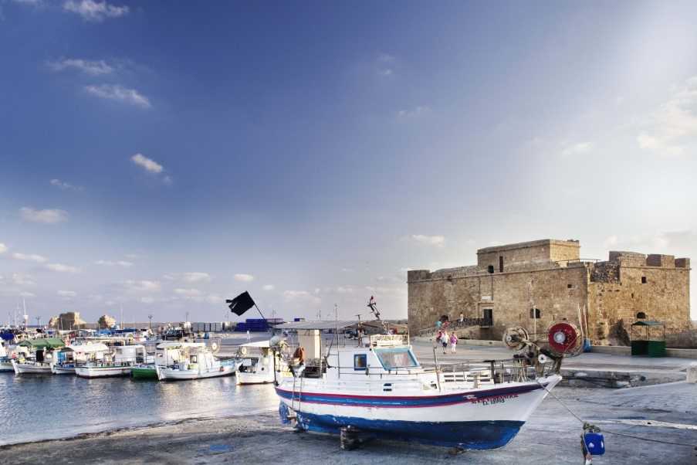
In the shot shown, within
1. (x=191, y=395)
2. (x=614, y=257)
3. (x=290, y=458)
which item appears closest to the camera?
(x=290, y=458)

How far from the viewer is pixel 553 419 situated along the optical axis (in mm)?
15039

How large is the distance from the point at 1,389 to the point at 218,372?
13.1 m

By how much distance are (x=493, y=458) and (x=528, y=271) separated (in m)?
26.5

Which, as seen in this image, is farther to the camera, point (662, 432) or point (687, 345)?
point (687, 345)

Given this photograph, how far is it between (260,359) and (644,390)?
68.6 ft

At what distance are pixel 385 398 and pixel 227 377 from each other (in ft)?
86.1

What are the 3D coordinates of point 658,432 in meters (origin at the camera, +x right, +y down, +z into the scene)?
(7.13, 4.58, 12.84)

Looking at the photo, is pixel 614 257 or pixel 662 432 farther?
pixel 614 257

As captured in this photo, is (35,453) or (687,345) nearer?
(35,453)

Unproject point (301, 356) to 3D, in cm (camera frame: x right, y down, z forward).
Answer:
(-133, 350, 1580)

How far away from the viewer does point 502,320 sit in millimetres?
38125

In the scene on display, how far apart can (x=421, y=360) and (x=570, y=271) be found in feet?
40.0

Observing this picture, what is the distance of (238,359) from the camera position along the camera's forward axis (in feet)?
129

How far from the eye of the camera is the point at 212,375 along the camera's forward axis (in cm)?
3631

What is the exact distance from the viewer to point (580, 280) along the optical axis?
33.7 metres

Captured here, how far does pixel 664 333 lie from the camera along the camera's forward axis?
1364 inches

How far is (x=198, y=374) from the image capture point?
35844 mm

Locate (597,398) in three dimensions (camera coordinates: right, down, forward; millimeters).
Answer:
(8030, 5349, 18062)

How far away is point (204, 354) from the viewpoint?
36906mm

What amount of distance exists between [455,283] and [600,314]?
1125 cm

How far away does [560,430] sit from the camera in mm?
13664

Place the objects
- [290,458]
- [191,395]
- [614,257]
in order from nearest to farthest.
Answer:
[290,458] < [191,395] < [614,257]
